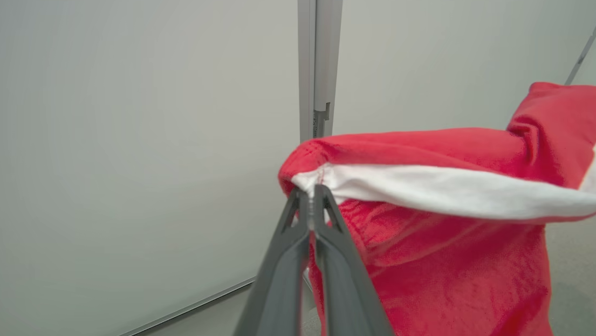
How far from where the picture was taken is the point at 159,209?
0.447 meters

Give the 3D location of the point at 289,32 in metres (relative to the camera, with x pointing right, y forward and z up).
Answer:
(-0.012, 0.400, 0.205)

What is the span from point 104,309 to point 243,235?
0.283 m

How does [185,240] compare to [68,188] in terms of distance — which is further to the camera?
[185,240]

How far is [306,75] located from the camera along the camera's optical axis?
1.478 ft

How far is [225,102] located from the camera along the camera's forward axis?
408 millimetres

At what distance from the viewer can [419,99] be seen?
62.8 centimetres

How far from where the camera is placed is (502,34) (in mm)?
646

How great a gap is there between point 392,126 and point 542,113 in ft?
1.592

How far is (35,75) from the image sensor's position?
0.287 meters

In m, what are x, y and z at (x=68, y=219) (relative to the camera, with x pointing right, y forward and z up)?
(-0.325, 0.383, -0.073)

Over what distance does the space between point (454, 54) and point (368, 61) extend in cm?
27.3

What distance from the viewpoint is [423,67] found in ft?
1.886

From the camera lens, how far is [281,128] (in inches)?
18.96

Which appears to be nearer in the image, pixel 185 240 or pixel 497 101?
pixel 185 240

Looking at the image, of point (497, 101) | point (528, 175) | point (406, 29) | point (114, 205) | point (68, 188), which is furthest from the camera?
point (497, 101)

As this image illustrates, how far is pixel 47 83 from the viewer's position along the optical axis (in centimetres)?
29.6

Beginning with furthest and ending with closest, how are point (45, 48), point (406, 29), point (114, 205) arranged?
point (406, 29) > point (114, 205) > point (45, 48)

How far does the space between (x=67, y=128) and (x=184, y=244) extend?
0.900 feet

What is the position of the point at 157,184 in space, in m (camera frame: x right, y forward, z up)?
(-0.217, 0.422, -0.026)

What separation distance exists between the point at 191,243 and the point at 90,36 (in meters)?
0.364

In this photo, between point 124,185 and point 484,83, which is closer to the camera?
point 124,185

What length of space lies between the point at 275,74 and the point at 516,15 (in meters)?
0.660
